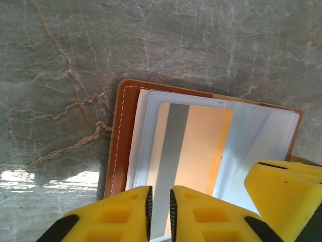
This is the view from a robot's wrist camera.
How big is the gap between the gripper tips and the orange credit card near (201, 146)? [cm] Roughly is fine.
approx. 4 centimetres

